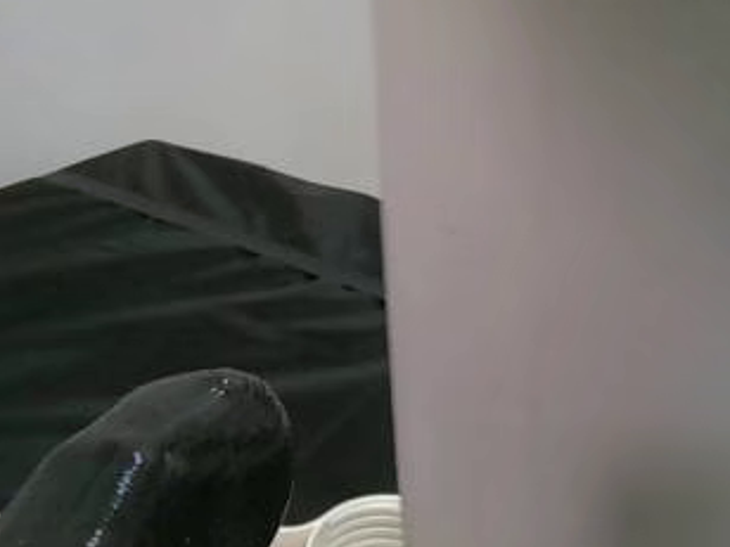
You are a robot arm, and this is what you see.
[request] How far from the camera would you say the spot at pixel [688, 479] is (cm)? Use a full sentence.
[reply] The camera sees the spot at pixel [688, 479] at a depth of 5.9cm.
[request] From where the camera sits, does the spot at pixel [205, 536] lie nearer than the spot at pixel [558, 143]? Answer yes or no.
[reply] no
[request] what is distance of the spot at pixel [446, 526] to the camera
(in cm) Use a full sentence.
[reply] Looking through the camera, the spot at pixel [446, 526] is about 6.9cm away.
